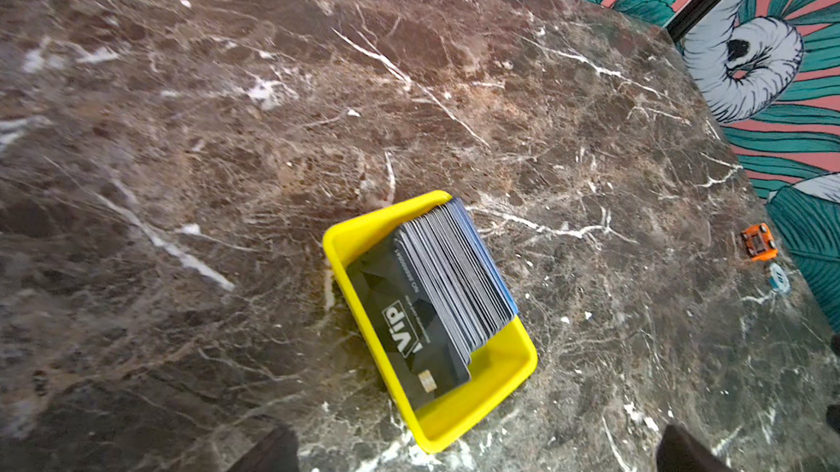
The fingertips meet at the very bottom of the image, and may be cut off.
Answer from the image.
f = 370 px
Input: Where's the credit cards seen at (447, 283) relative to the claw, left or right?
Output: left
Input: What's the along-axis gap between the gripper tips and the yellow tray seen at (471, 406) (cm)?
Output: 9.1
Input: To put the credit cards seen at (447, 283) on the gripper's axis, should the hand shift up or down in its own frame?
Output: down
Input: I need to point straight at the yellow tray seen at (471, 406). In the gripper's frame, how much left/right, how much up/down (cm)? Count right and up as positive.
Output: (0.1, -9.4)
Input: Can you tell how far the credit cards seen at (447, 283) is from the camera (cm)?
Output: 22.8
